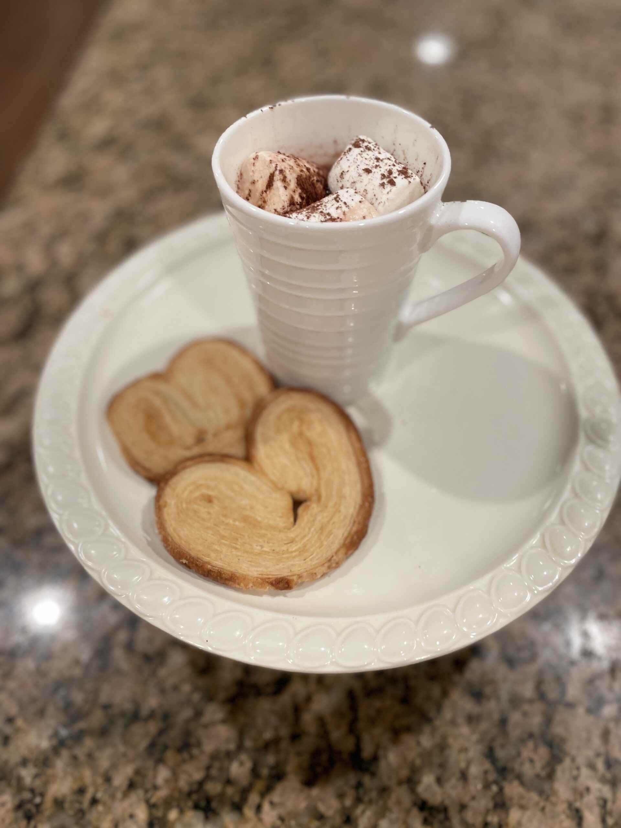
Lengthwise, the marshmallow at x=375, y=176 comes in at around 0.035 m.
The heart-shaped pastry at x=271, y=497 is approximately 0.092 m in width.
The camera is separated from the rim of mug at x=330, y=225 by 0.239 m.
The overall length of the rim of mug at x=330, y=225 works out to 0.082 m.
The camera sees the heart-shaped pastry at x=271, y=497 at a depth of 0.297 m.
